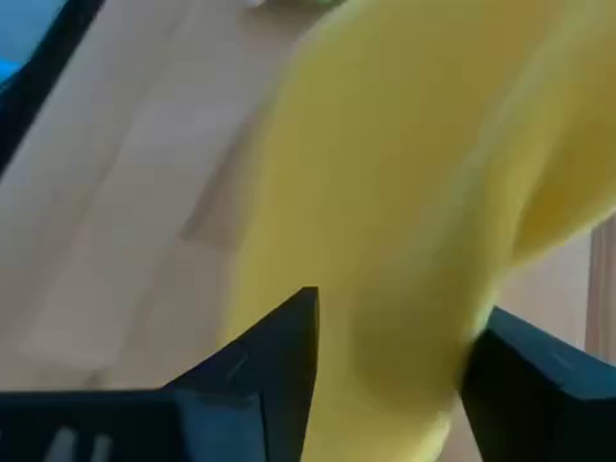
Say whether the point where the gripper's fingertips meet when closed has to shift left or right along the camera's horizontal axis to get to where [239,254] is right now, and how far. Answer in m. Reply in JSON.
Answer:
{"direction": "left", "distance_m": 0.054}

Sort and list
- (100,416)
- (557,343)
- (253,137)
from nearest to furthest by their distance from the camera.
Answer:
(100,416)
(557,343)
(253,137)

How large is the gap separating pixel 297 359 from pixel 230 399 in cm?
3.2

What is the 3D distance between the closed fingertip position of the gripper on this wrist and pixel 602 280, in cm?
16.7

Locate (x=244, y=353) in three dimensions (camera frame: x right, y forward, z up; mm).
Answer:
(-10, 70, -20)

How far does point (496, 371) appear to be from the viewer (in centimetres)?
7.3

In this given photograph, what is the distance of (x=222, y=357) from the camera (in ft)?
0.23

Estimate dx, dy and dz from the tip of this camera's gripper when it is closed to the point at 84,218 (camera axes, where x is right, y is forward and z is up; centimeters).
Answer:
(-13.5, 11.6, 2.5)

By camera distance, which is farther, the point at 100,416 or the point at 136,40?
the point at 136,40

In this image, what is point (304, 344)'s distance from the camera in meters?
0.08

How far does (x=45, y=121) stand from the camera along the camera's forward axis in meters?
0.24

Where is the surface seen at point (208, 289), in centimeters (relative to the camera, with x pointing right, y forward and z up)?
(-4.8, 21.0, -2.9)

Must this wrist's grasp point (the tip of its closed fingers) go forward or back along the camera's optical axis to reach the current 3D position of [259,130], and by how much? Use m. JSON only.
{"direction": "forward", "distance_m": 0.131}

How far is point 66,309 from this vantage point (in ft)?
0.68

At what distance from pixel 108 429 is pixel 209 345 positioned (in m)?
0.17

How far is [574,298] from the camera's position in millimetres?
203

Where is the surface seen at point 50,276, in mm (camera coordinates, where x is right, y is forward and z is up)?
(-125, 214, -22)

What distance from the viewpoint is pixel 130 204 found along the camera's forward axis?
225mm

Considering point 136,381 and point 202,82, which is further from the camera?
point 202,82

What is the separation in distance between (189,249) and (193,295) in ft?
0.08

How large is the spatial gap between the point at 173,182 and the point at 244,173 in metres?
0.04

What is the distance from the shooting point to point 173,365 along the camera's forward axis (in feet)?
0.65

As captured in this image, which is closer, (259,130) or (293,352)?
(293,352)

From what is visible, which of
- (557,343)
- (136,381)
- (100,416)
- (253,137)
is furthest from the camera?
(253,137)

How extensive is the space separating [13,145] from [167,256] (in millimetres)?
108

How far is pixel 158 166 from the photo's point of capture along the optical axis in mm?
233

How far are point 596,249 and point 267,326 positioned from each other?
21.0 cm
